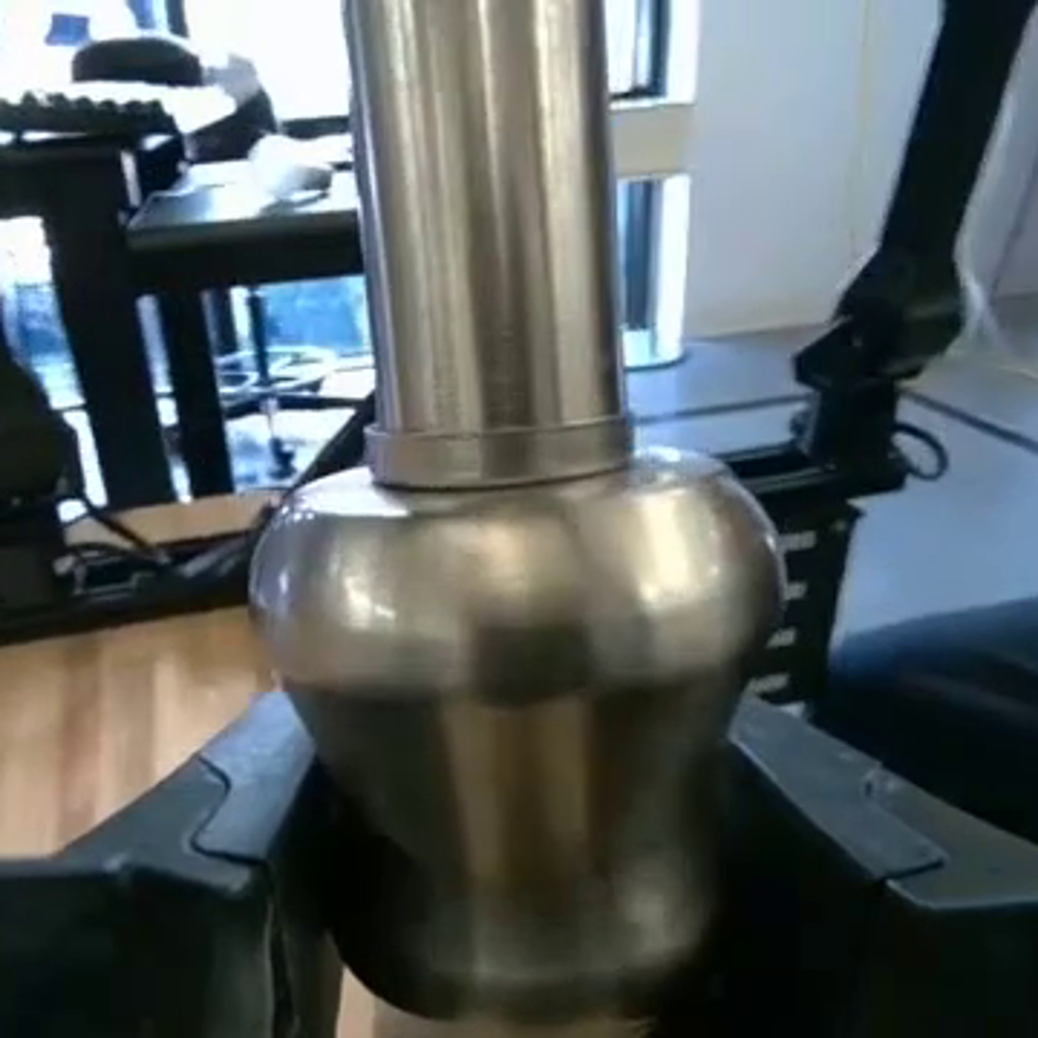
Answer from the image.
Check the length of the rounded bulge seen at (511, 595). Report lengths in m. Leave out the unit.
0.041

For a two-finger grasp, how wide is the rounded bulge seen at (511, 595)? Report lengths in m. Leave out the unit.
0.015

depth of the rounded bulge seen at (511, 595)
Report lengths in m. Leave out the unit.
0.064

